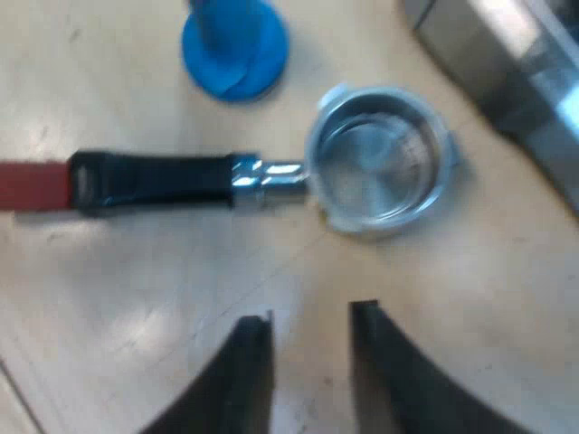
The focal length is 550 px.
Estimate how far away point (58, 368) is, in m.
0.251
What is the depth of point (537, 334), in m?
0.249
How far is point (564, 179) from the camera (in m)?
0.236
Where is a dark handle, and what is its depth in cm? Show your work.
Pixel: (107, 178)
Edge pixels: (71, 179), (231, 179)
Size in the image = 231 - 71 = 160 px
Actual size: about 6.6 cm
Distance from the camera = focal length * actual size / size in the image = 550 * 6.6 / 160 = 22.7 cm
